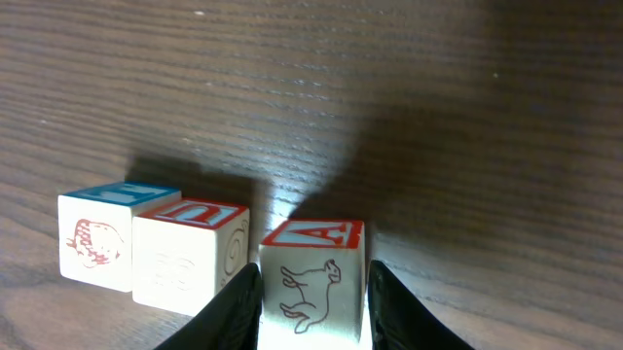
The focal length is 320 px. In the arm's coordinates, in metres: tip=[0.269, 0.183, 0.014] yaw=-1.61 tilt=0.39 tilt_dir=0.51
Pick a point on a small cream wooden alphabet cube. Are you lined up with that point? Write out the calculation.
Small cream wooden alphabet cube: pixel (312, 253)
Where the gripper would land: (307, 289)
Gap right in the image ~ 0.003 m
Gap up in the image ~ 0.015 m
Image right, in the arm's axes = (cos(yaw), sin(yaw)) = (cos(-1.61), sin(-1.61)) = (-0.039, -0.999)
Image up, in the arm's axes = (-sin(yaw), cos(yaw)) = (0.999, -0.039)
Move = gap right * image right + gap up * image up = 0.003 * (-0.039, -0.999) + 0.015 * (0.999, -0.039) = (0.015, -0.004) m
Goal = tip + move = (0.269, 0.183) + (0.015, -0.004) = (0.284, 0.179) m
Distance to move = sqrt(0.015**2 + (-0.004)**2) = 0.016 m
Lined up (within 0.02 m)? 0.016 < 0.02, so yes
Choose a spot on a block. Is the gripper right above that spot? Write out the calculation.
Block: pixel (191, 233)
Where the gripper would land: (307, 289)
Gap right in the image ~ -0.037 m
Gap up in the image ~ 0.016 m
Image right, in the arm's axes = (cos(yaw), sin(yaw)) = (cos(-1.61), sin(-1.61)) = (-0.039, -0.999)
Image up, in the arm's axes = (-sin(yaw), cos(yaw)) = (0.999, -0.039)
Move = gap right * image right + gap up * image up = -0.037 * (-0.039, -0.999) + 0.016 * (0.999, -0.039) = (0.017, 0.036) m
Goal = tip + move = (0.269, 0.183) + (0.017, 0.036) = (0.286, 0.219) m
Distance to move = sqrt(0.017**2 + 0.036**2) = 0.040 m
Lined up (within 0.02 m)? 0.040 >= 0.02, so no
